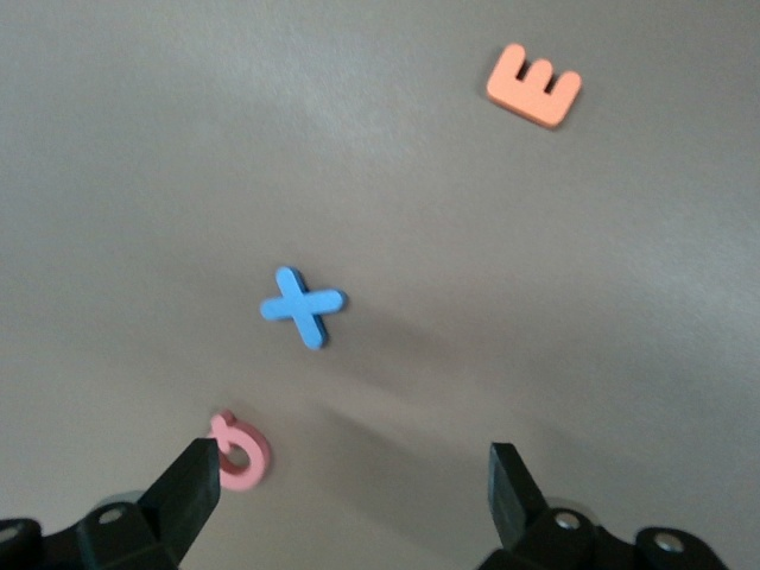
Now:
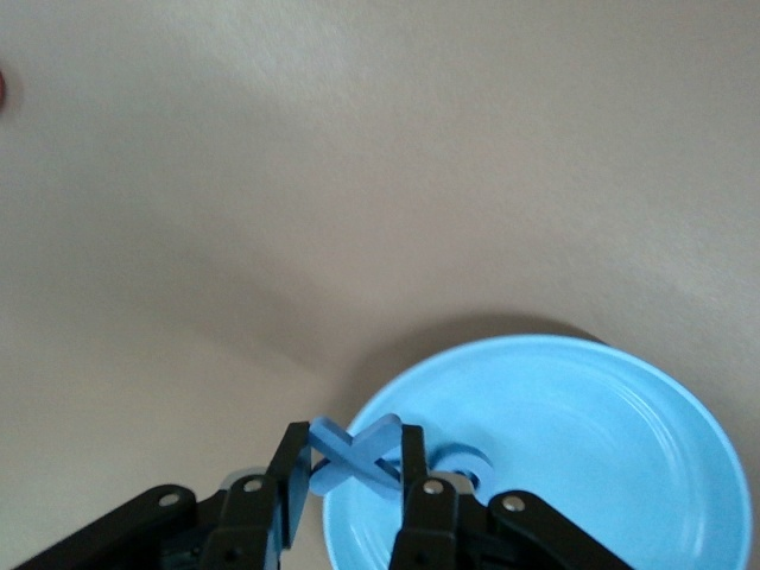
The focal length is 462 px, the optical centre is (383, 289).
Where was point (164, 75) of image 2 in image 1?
[442, 446]
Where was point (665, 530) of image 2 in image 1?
out of view
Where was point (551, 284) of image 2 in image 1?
out of view
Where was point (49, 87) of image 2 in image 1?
[318, 455]
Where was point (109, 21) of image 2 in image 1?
[384, 398]
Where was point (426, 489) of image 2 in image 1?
on the gripper
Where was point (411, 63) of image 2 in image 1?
[725, 437]
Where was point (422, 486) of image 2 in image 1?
on the gripper
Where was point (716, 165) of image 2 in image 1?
out of view
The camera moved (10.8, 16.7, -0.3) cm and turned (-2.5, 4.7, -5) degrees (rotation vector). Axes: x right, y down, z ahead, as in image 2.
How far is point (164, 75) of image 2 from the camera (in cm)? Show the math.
Same point in image 1: (442, 446)
Lens distortion: small
Without the rotation = (442, 446) rotated by (2.5, -4.7, 5) degrees = (391, 426)
Parallax in y = 426 - 75 = 351 px
Pixels from centre = 426 - 289 = 137 px
Depth = (focal length · move down - pixels from centre · move ahead) / parallax = (462 · 16.7 - 137 · (-0.3)) / 351 = (7715.4 - (-41.1)) / 351 = 7756.5 / 351 = 22.1 cm
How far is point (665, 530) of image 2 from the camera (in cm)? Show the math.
Same point in image 1: out of view, so can't triangulate
Depth by eye ≈ 23.1 cm
